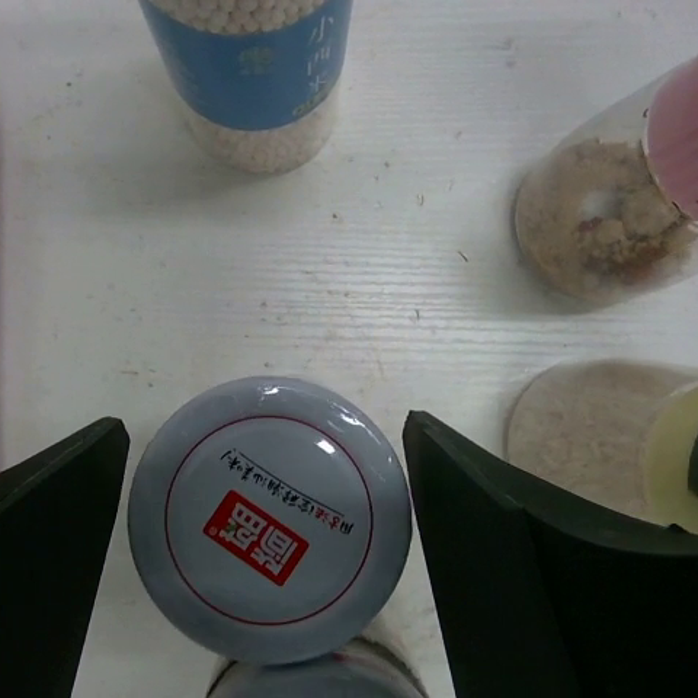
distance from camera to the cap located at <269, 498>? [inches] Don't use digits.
five inches
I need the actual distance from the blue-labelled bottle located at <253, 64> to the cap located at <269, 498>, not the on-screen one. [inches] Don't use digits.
four inches
